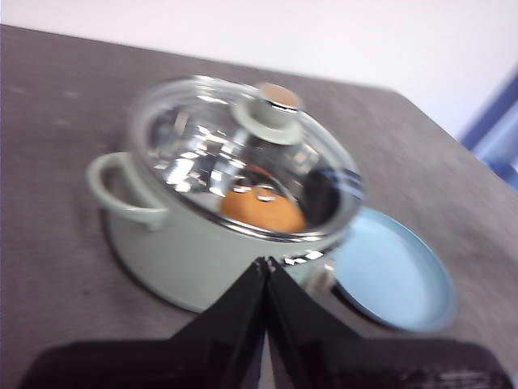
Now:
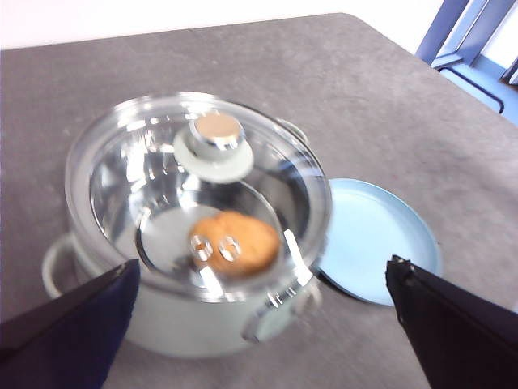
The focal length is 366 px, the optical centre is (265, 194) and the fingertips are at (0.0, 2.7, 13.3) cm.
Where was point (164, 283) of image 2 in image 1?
[200, 203]
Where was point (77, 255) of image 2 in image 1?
[124, 171]
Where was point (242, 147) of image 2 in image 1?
[293, 122]
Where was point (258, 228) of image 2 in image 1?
[287, 205]
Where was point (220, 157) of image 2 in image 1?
[273, 122]
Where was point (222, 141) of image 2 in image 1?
[280, 104]
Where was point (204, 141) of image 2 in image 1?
[265, 100]
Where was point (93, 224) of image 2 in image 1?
[147, 153]
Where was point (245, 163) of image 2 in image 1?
[293, 135]
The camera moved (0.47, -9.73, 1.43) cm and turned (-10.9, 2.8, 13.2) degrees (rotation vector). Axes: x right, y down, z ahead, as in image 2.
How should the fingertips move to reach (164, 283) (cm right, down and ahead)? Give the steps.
Match in image 1: (200, 203)
Lens distortion: small
Without the rotation = (200, 203) rotated by (10.9, -2.8, -13.2) degrees = (177, 150)
Shift in y = 150 - 283 = -133 px
Pixels from centre = 150 - 194 = -44 px
Depth = (focal length * move down - pixels from centre * move ahead) / shift = (366 * (-9.73) - (-44) * 1.43) / (-133) = (-3561.18 - (-62.92)) / (-133) = -3498.26 / (-133) = 26.3 cm
Right of the camera = (x - centre x) * depth / focal length = (164 - 265) * 26.3 / 366 = -7.3 cm
Down from the camera = (y - centre y) * depth / focal length = (283 - 194) * 26.3 / 366 = 6.4 cm
From the fingertips = (right, down, depth) - fingertips = (-7.3, 6.4, 26.3) - (0.0, 2.7, 13.3) = (-7.3, 3.7, 13.0) cm
If I closed now, would that point be between the fingertips? no
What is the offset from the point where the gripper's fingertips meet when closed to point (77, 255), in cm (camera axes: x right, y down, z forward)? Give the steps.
Match in image 1: (124, 171)
Lens distortion: small
Without the rotation = (124, 171) rotated by (10.9, -2.8, -13.2) degrees = (90, 136)
Shift in y = 136 - 255 = -119 px
Pixels from centre = 136 - 194 = -58 px
Depth = (focal length * move down - pixels from centre * move ahead) / shift = (366 * (-9.73) - (-58) * 1.43) / (-119) = (-3561.18 - (-82.94)) / (-119) = -3478.24 / (-119) = 29.2 cm
Right of the camera ≈ -14.8 cm
Down from the camera ≈ 4.8 cm
From the fingertips = (right, down, depth) - fingertips = (-14.8, 4.8, 29.2) - (0.0, 2.7, 13.3) = (-14.8, 2.1, 15.9) cm
If I closed now, would that point be between the fingertips? no
